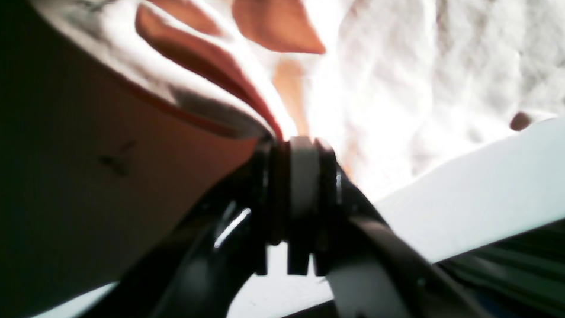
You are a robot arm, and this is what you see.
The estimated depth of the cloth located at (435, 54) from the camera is 6.7 in.
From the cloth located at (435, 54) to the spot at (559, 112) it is 3.2 in.
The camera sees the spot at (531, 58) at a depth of 6.9 in.
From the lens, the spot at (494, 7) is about 6.7 in away.
